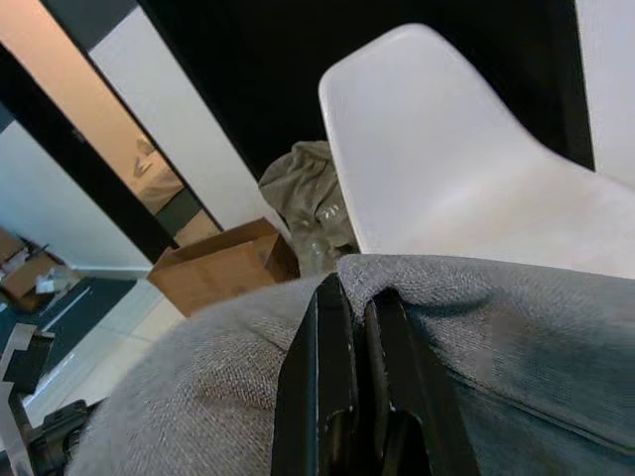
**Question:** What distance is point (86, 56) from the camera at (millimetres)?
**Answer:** 1128 millimetres

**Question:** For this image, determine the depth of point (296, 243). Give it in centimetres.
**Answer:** 102.0 centimetres

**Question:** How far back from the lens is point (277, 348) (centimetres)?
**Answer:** 9.8 centimetres

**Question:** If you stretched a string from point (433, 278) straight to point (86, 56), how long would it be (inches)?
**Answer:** 52.5 inches

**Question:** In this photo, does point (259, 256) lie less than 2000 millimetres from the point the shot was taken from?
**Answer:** yes

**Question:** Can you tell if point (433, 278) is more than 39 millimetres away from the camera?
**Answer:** yes

